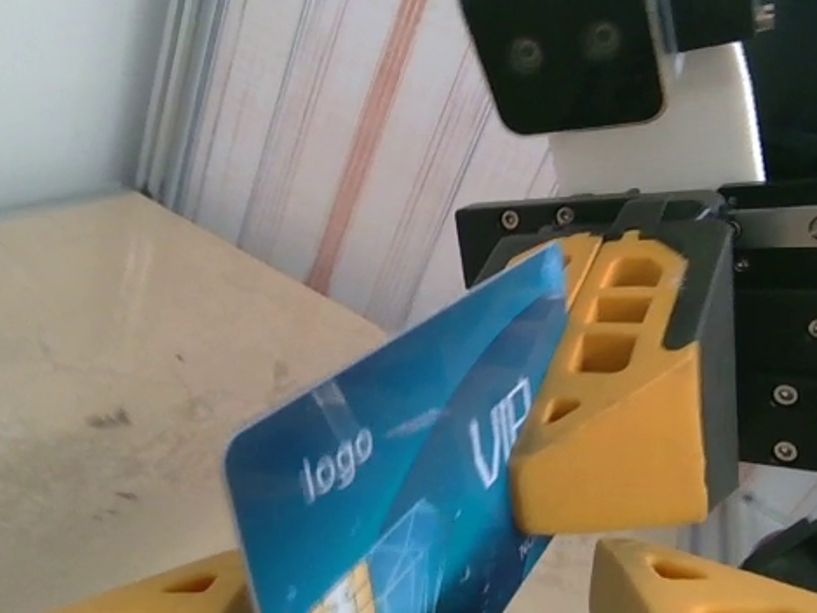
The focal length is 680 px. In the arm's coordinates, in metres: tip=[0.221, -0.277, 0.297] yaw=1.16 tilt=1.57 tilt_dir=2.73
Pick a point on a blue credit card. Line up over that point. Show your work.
Blue credit card: pixel (387, 554)
Going straight down, the gripper lands at: (427, 570)
Error right in the picture ≈ -0.008 m
Error up in the picture ≈ -0.008 m, after correcting for the viewing angle (in raw pixels, the point is above the landing spot)
Picture right, in the arm's axes = (cos(yaw), sin(yaw)) = (cos(1.16), sin(1.16)) = (0.399, 0.917)
Picture up, in the arm's axes = (-sin(yaw), cos(yaw)) = (-0.917, 0.399)
Move = error right × picture right + error up × picture up = -0.008 × (0.399, 0.917) + (-0.008) × (-0.917, 0.399) = (0.004, -0.011) m
Goal = tip + move = (0.221, -0.277) + (0.004, -0.011) = (0.225, -0.288) m
Length of the move = √(0.004² + (-0.011)²) = 0.012 m
Already lined up (within 0.02 m)? 0.012 < 0.02, so yes
